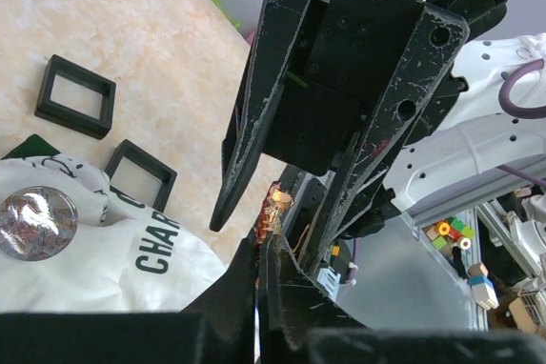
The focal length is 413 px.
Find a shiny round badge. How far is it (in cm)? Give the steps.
Position in the image: (36, 222)
Edges: (35, 185), (35, 260)
Size in the image = 260 - 185 = 75 px
Real size ≈ 4.3 cm
Distance from the camera = focal length * real size / size in the image = 413 * 4.3 / 75 = 23.7 cm
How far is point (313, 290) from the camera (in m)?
0.096
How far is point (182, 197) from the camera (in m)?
0.484
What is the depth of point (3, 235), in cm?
22.0
